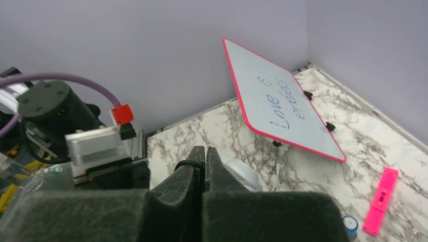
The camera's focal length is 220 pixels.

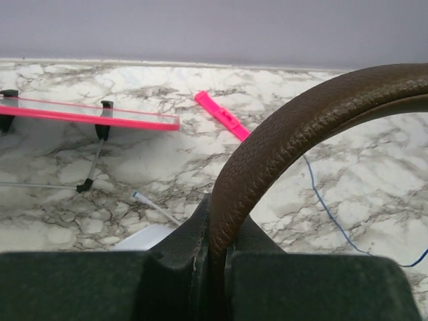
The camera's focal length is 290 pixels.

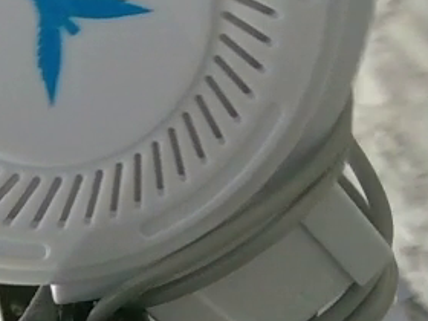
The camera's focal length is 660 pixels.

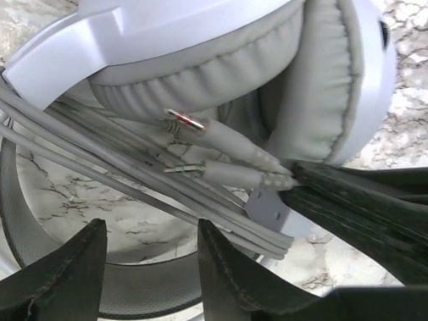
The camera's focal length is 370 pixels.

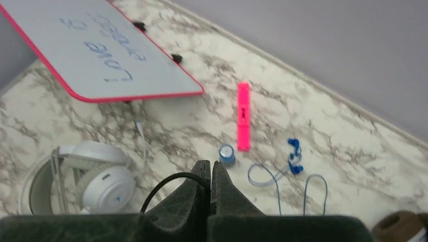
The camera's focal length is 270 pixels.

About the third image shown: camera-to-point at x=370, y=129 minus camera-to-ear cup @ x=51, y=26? That's about 31.3 cm.
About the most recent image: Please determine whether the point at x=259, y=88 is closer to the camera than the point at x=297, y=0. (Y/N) N
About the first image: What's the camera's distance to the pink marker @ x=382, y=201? I'd say 45.3 cm.
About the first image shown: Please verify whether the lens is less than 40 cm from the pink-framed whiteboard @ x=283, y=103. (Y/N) N
